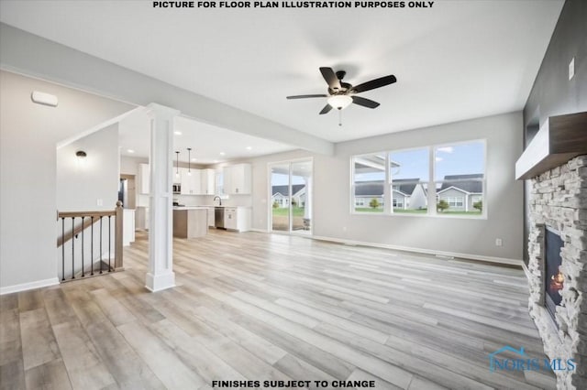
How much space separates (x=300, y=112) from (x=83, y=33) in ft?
9.57

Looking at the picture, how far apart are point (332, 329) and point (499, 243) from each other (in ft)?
13.3

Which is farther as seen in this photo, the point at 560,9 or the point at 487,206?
the point at 487,206

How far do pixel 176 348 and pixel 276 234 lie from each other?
5971mm

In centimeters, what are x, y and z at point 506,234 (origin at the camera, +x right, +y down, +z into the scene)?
(381, 71, 434)

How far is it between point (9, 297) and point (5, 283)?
28 centimetres

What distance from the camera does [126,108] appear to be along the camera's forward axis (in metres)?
3.81

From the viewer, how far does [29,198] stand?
10.4 feet

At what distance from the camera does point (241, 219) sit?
8.61 meters

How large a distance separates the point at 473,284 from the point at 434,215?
2.03m

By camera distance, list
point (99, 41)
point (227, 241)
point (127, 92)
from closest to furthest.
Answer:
point (99, 41) → point (127, 92) → point (227, 241)

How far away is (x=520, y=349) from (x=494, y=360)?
33cm

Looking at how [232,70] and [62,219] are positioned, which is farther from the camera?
[62,219]

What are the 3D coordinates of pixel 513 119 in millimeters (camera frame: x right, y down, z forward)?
(3872, -1334, 4285)

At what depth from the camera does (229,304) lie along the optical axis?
2.67 meters

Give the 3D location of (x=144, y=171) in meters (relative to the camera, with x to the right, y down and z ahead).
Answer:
(-5.11, -0.80, 8.34)

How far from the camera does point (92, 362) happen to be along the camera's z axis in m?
1.72

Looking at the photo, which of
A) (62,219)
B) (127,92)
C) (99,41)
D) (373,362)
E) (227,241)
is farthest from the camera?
(227,241)

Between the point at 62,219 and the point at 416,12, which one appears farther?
the point at 62,219

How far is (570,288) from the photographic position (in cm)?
131

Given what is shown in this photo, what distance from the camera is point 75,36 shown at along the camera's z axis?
2260 millimetres

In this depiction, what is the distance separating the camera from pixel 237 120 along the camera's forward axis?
4.09 metres

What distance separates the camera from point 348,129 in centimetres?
536
